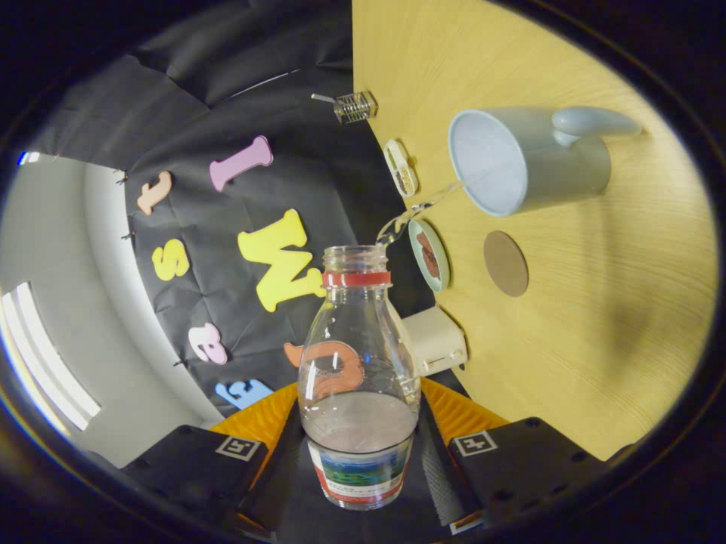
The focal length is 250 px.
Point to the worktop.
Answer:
(591, 363)

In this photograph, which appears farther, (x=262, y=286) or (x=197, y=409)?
(x=197, y=409)

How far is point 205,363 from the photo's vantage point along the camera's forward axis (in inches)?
39.75

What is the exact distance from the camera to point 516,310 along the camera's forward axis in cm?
28.5

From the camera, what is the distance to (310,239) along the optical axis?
0.814 m

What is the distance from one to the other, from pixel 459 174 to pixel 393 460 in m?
0.197

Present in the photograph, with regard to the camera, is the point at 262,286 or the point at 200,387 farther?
the point at 200,387

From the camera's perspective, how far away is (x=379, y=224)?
778mm

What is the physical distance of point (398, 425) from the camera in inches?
3.42

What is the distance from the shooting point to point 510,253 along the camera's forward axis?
0.257m

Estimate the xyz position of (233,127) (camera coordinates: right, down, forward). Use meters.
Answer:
(-0.524, -0.693, 0.745)

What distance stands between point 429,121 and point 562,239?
29.6cm

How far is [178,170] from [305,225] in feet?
2.431

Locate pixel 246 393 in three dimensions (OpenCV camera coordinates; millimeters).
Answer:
(-590, 705, 1018)

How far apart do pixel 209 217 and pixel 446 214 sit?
88.1 cm

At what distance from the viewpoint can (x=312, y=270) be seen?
2.751ft

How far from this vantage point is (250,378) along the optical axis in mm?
990
